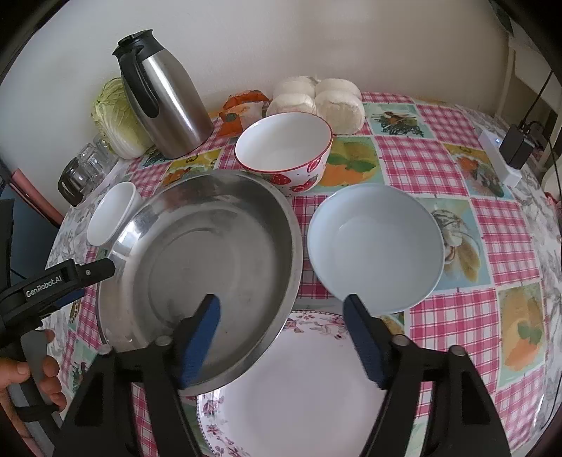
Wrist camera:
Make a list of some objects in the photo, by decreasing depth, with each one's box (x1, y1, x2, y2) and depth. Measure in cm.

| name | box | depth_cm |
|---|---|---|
| orange plastic packet | [217, 90, 269, 136] | 31.7 |
| small white bowl | [86, 182, 143, 246] | 28.5 |
| white bun | [273, 76, 316, 99] | 27.7 |
| white bun | [315, 78, 361, 101] | 26.1 |
| white bun | [315, 90, 365, 135] | 25.2 |
| white bun | [266, 93, 316, 116] | 25.1 |
| small white bowl | [235, 112, 333, 195] | 24.0 |
| large metal bowl | [97, 170, 303, 395] | 21.0 |
| small white bowl | [307, 183, 444, 316] | 17.8 |
| white floral plate | [197, 310, 385, 457] | 14.8 |

